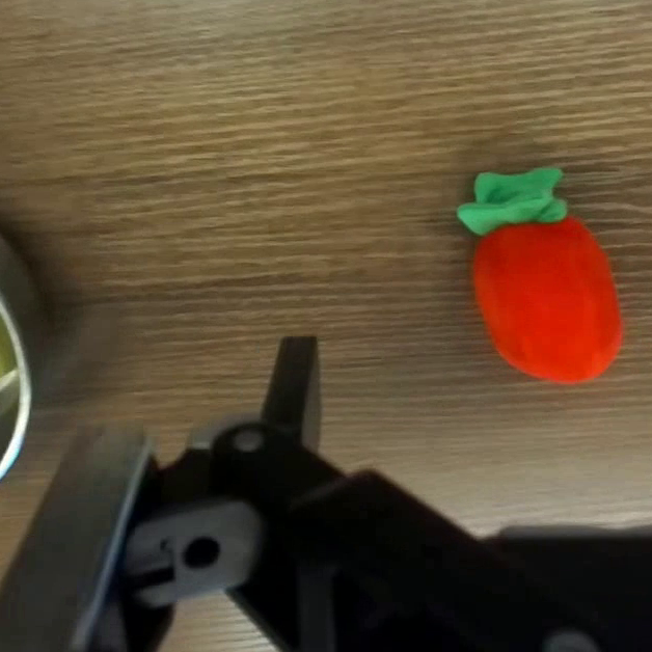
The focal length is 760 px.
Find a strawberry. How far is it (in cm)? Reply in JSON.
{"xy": [546, 297], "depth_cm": 24.2}
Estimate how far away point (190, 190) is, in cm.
27.3
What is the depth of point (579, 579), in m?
0.087
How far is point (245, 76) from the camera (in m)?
0.261
